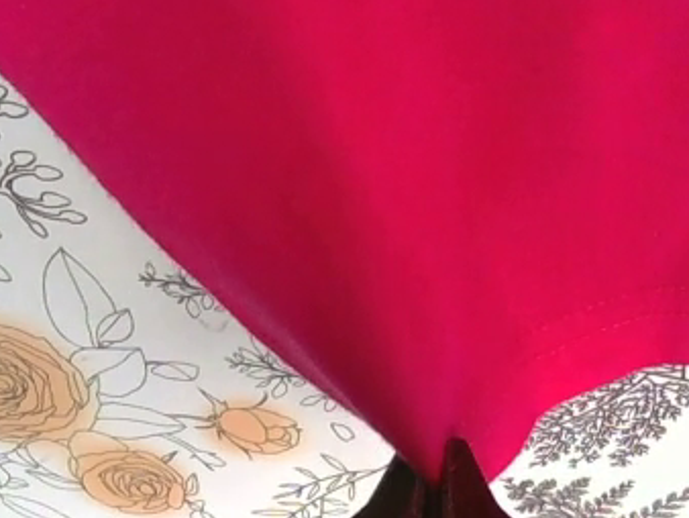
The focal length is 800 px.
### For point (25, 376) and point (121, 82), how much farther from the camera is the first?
Approximately 0.047 metres.

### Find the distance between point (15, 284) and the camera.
Approximately 0.166 metres.

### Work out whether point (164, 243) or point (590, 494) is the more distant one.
Point (590, 494).

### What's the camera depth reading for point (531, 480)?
Approximately 0.194 metres.

